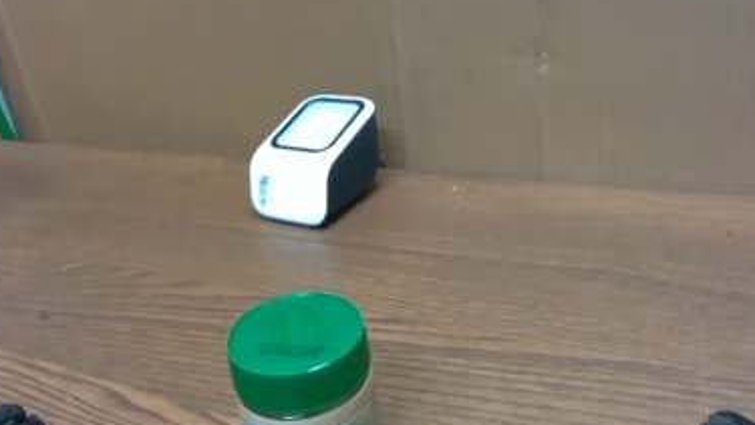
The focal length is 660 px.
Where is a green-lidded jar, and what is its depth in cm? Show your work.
Location: (296, 343)
Opposite edges: (240, 410), (371, 388)
Span in pixels = sqrt((371 - 240)^2 + (410 - 388)^2) = 133 px
Physical span: about 6.1 cm
Distance from the camera = focal length * physical span / span in pixels = 660 * 6.1 / 133 = 30.3 cm
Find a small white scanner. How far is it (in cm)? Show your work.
Location: (315, 164)
Opposite edges: (252, 161), (379, 161)
Span in pixels = 379 - 252 = 127 px
Physical span: about 12.3 cm
Distance from the camera = focal length * physical span / span in pixels = 660 * 12.3 / 127 = 63.9 cm
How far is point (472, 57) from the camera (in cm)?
62.7
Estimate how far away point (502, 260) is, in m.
0.51
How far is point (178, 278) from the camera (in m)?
0.54
